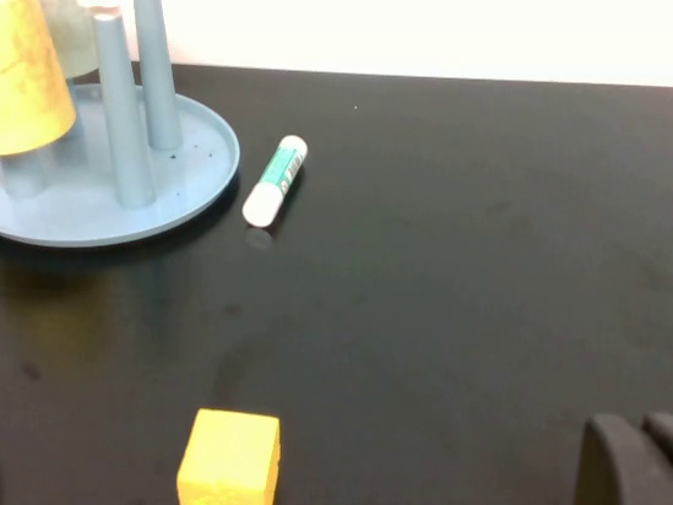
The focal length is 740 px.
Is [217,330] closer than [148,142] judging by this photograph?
Yes

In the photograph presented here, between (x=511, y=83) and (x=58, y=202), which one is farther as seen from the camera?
(x=511, y=83)

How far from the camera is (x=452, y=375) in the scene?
36.5cm

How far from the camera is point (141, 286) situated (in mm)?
400

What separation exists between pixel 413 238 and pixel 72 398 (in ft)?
0.692

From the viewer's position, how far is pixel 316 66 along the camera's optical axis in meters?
0.602

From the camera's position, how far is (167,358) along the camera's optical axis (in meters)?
0.362

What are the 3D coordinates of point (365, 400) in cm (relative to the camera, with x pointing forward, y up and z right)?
(35.0, -7.0, 1.4)

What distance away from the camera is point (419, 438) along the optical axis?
33.6 centimetres

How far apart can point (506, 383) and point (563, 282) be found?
8.7 cm

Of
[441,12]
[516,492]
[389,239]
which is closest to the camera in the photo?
[516,492]

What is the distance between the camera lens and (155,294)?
39.5 centimetres

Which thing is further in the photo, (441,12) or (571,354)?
(441,12)

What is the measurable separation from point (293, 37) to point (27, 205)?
9.89 inches

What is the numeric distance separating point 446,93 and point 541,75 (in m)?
0.086

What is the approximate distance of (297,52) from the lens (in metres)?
0.593

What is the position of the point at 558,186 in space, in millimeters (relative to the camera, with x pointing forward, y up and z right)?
(494, 43, 147)

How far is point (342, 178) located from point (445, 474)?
0.735 ft

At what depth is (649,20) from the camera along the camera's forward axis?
0.577 m

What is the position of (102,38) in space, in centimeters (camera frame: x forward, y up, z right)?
(38.0, 10.9, -11.9)

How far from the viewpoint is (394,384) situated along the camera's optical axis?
359mm

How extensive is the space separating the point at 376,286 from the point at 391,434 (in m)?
0.098

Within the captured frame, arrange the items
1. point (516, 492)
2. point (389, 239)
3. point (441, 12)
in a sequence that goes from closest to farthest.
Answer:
point (516, 492) → point (389, 239) → point (441, 12)
